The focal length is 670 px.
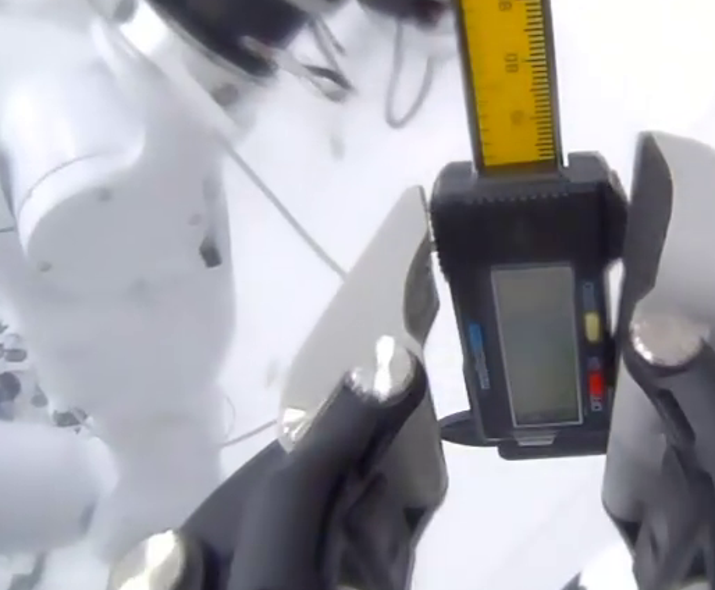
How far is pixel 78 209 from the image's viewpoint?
326 mm

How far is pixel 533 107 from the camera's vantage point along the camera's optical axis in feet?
0.368

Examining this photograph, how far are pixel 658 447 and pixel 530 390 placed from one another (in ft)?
0.169

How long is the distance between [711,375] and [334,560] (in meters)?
0.048

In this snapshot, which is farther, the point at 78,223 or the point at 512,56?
the point at 78,223

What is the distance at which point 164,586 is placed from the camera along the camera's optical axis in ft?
0.258

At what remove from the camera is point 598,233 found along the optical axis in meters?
0.112

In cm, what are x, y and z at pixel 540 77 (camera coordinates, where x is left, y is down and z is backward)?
(-2.9, -3.7, -10.9)

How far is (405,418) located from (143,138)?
26.8 cm

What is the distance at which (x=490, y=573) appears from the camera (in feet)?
1.712

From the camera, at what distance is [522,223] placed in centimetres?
11.4

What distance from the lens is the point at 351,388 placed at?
0.299ft

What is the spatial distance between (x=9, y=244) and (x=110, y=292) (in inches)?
2.04

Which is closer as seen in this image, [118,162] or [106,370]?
[118,162]

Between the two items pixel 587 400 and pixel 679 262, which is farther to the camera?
pixel 587 400

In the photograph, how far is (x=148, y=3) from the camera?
0.974 feet

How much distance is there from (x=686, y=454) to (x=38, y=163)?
0.317 meters

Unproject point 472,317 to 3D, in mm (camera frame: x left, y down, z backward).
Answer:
(-20, 5, -127)

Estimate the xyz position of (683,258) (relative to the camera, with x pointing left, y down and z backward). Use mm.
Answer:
(-46, -5, -91)

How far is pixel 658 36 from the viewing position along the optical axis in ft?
1.412

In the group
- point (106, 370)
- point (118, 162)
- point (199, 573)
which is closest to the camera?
point (199, 573)

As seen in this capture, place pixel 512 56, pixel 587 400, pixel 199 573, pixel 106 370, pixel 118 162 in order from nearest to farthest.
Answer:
1. pixel 199 573
2. pixel 512 56
3. pixel 587 400
4. pixel 118 162
5. pixel 106 370

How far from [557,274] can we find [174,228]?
0.274m
